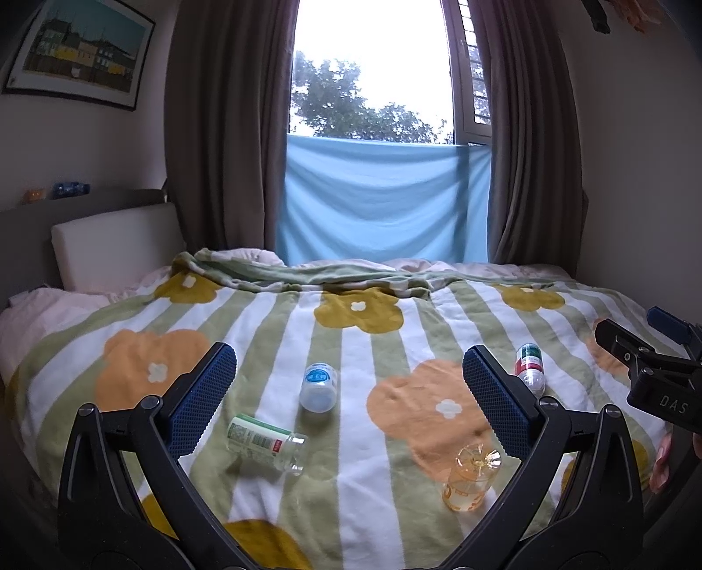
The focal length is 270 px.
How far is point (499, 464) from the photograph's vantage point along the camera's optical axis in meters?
0.27

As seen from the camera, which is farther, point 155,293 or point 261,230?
point 261,230

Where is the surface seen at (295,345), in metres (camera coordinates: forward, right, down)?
(0.587, -0.126, 0.170)

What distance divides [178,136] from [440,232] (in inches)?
54.60

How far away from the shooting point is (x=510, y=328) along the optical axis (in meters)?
0.62

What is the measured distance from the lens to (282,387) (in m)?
0.46

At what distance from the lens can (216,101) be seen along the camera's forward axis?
36.20 inches

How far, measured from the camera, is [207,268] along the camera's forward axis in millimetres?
824

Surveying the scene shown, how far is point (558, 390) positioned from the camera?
387 millimetres

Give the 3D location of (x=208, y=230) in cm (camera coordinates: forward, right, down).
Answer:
(112.2, -66.2, -18.3)

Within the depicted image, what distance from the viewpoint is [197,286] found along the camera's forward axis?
2.461 feet

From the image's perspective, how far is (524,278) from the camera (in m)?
0.98

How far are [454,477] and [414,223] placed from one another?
1189 mm

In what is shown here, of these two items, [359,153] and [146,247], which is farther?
[359,153]

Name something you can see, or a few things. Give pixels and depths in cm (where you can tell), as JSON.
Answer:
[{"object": "headboard cushion", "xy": [114, 246]}, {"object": "flowered blanket", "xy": [351, 439], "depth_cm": 35.3}, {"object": "small clear orange-tinted cup", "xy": [470, 482]}]

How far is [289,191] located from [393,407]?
1.11 meters

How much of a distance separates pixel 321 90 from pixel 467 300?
119.1 centimetres

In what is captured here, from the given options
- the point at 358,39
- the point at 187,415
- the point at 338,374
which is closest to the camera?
the point at 187,415
